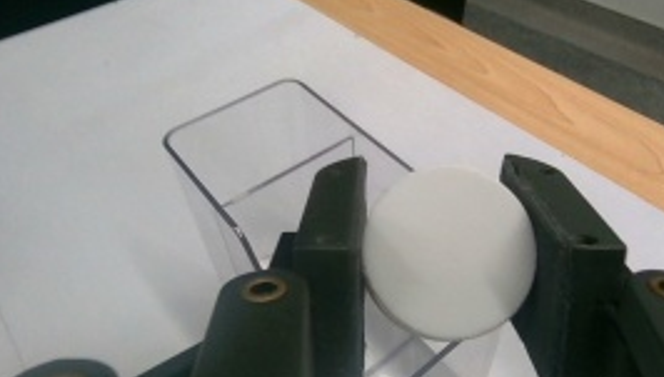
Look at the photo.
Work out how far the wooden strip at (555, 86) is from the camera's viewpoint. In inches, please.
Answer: 16.1 in.
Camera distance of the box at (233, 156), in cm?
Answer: 23.2 cm.
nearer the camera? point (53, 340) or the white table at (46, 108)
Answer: Point (53, 340).
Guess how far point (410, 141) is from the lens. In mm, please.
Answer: 351 mm.
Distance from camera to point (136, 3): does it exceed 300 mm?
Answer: Yes.
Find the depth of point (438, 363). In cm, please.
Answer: 15.7 cm.
